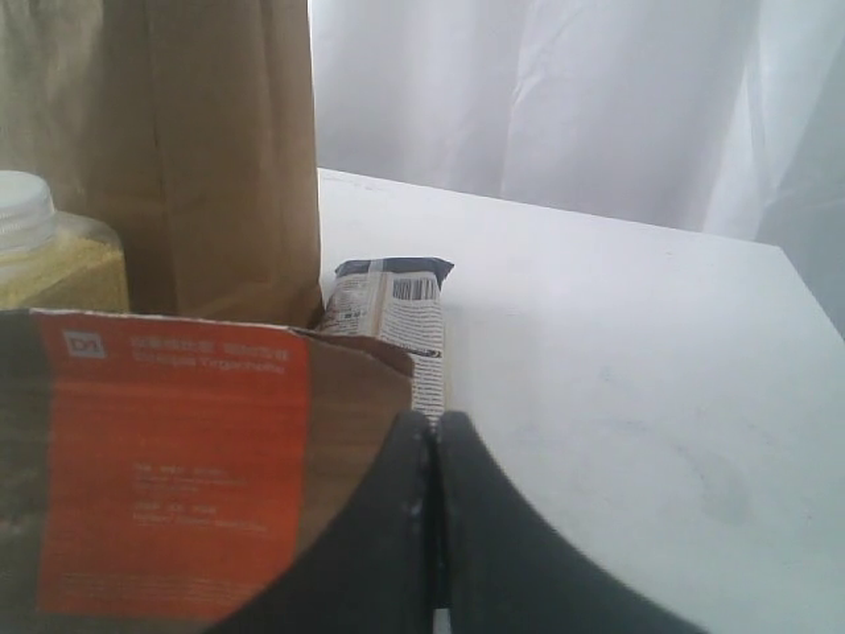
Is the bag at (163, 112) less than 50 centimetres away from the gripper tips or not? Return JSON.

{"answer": true}

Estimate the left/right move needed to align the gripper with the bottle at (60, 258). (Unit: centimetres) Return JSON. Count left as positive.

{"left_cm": 15.4}

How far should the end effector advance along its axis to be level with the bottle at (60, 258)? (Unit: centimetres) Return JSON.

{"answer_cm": 16.9}

